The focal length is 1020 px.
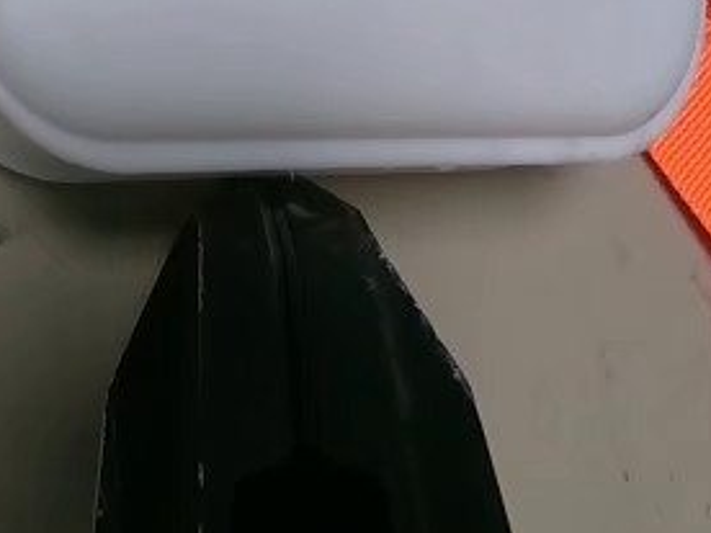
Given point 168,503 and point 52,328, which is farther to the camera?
point 52,328

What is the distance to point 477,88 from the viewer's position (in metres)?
0.107

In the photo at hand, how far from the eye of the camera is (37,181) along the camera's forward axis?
11.0 centimetres

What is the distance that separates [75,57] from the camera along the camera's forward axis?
0.290 ft

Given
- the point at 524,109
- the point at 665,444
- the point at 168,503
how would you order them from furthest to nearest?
the point at 665,444 → the point at 524,109 → the point at 168,503

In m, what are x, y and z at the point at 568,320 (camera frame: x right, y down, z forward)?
(0.029, 0.007, 0.150)

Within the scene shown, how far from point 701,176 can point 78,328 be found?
0.095m

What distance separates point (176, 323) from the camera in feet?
0.294

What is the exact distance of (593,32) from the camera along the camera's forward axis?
0.114 meters

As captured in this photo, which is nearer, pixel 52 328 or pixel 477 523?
pixel 477 523

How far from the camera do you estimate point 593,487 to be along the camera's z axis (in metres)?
0.152

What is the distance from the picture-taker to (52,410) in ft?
0.377

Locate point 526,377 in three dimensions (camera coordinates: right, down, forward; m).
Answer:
(0.023, 0.015, 0.147)

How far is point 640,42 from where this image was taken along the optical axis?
11.7 centimetres

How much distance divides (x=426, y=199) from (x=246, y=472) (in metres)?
0.067

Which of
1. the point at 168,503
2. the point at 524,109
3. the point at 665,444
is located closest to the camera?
the point at 168,503

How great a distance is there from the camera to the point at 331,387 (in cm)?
8.4

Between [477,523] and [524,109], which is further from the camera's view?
[524,109]

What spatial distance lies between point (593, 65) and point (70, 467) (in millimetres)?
74

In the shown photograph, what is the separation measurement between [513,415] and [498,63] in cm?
5.6

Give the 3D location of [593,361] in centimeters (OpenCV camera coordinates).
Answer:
(3.2, 1.3, 15.2)
